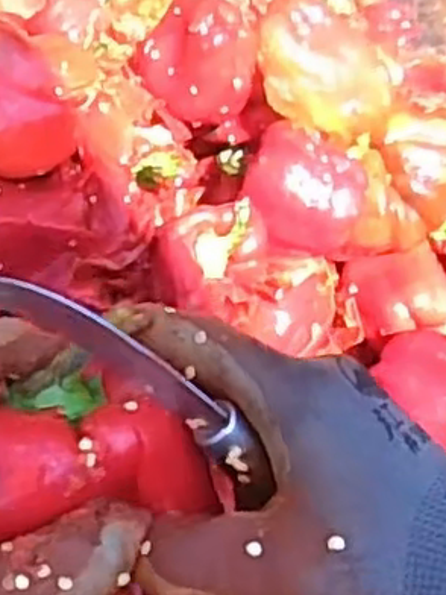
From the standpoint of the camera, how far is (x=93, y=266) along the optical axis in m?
0.60

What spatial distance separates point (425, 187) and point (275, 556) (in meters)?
0.46

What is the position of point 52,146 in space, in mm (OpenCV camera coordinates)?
(-108, -95, 582)

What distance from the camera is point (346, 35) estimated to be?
2.204 ft

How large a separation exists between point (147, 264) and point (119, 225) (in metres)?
0.03

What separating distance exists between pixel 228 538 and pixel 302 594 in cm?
2.5

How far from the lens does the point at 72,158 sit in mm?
611

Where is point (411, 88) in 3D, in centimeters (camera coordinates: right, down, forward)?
(16.8, -18.7, 85.7)

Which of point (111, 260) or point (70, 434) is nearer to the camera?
point (70, 434)

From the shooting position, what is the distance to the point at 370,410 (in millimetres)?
285

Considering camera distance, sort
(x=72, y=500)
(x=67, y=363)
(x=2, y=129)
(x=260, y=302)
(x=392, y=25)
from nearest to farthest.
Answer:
(x=72, y=500), (x=67, y=363), (x=2, y=129), (x=260, y=302), (x=392, y=25)

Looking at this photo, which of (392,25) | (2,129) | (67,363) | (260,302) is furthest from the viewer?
(392,25)

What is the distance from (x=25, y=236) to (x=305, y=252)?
191mm

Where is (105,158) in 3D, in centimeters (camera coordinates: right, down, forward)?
(-7.7, -9.1, 60.7)

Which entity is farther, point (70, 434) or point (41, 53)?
point (41, 53)

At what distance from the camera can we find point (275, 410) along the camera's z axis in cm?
28.2

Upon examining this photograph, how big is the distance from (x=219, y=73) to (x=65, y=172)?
0.12m

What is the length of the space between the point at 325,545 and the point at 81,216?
36.5cm

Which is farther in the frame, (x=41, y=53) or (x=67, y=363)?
(x=41, y=53)

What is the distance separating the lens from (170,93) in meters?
0.62

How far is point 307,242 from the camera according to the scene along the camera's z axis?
63.2 centimetres

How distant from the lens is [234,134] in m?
0.71

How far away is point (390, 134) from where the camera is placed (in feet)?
2.23
